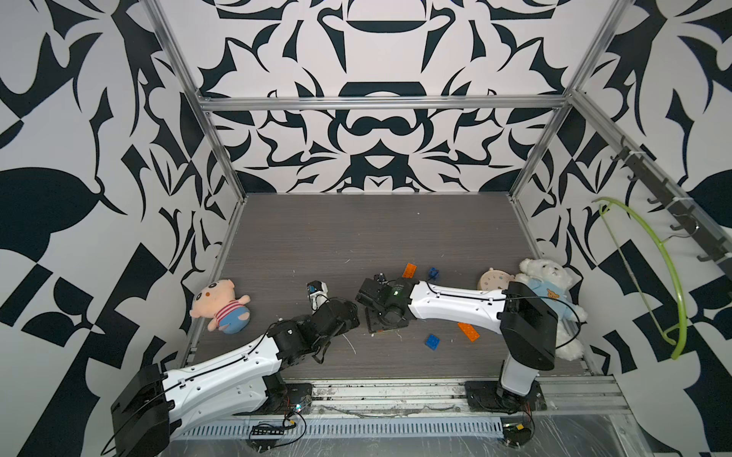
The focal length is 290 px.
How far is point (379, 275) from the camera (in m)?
0.79
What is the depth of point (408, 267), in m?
1.00
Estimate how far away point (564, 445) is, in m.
0.69
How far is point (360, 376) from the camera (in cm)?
79.2
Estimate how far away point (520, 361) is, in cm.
50.4
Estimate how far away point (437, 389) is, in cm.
77.4
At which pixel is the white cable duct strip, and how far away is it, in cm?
(475, 424), 72.2 cm
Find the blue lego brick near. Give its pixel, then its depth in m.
(433, 342), 0.829 m
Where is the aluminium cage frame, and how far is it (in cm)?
(372, 397), 76.7 cm
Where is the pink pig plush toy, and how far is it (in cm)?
(230, 313), 82.3 cm
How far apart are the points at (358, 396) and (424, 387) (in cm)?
18.0
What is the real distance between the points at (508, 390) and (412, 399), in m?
0.25
